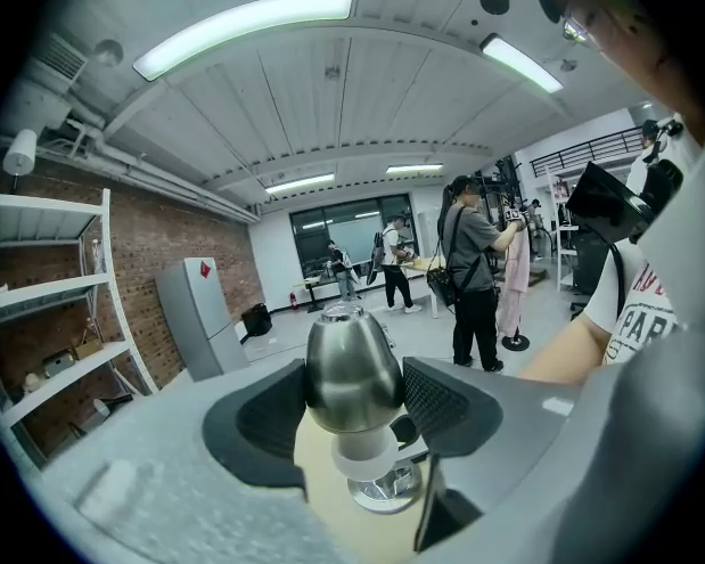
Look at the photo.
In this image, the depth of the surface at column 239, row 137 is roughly 4.7 feet.
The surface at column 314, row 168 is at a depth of 9.1 feet.
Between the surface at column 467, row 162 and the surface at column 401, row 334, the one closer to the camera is the surface at column 401, row 334.
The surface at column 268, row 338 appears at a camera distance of 8.9 feet.
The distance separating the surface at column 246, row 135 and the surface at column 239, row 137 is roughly 0.3 feet.
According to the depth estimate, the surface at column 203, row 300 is 4.6 feet from the camera.
